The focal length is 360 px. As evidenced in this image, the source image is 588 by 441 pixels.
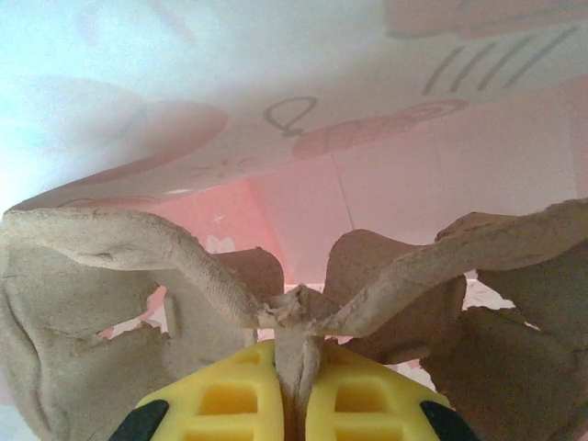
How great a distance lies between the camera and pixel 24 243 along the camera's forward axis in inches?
3.53

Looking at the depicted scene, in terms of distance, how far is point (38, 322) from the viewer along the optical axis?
0.10 m

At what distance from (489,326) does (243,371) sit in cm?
8.1

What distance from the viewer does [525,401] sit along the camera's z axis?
102 mm

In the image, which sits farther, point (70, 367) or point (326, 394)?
point (70, 367)

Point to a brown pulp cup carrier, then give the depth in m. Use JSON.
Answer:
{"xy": [101, 276], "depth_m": 0.107}

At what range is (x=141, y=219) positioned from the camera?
2.87 inches

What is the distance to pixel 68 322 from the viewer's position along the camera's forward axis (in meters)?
0.11

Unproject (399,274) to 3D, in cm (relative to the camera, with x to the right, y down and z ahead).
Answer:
(1.9, 0.9, 6.5)

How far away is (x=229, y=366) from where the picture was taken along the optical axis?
76 mm

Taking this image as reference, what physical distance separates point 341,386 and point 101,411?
0.09 meters

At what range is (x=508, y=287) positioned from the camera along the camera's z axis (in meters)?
0.10

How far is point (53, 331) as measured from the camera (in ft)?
0.34

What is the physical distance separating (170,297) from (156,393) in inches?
1.80

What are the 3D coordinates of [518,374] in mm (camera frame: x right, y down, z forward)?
(66, 44, 105)

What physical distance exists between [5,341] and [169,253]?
63mm

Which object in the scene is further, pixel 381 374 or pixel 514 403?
pixel 514 403
